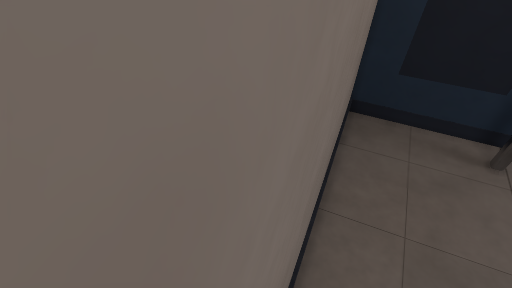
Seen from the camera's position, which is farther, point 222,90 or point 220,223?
point 220,223

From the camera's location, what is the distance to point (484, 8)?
1.586 metres

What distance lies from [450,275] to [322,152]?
116.8 cm

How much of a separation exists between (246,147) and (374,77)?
2186 mm

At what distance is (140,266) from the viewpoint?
0.281 feet

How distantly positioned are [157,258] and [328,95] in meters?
0.448

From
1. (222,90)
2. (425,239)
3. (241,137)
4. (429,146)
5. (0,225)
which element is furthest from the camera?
(429,146)

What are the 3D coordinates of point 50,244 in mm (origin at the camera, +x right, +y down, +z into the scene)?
(-39, 19, 54)

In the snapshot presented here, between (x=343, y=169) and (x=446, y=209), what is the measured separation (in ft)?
2.050

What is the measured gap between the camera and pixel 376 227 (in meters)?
1.598

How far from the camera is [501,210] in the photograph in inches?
66.06

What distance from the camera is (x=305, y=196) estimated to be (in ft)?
2.182

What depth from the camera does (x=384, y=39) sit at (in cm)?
189.5

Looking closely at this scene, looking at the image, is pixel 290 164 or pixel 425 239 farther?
pixel 425 239

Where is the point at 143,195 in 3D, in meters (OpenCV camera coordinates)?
(-0.031, 0.014, 0.077)

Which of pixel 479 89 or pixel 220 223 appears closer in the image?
pixel 220 223

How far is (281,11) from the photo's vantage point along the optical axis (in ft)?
0.460

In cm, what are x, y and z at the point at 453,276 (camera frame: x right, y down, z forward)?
(98.0, 65.7, 140.7)

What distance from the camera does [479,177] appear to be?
73.07 inches

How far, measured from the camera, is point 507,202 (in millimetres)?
1718

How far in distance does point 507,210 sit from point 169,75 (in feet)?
7.353

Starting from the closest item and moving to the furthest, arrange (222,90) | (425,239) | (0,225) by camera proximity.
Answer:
(0,225)
(222,90)
(425,239)

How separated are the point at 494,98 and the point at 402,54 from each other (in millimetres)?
655
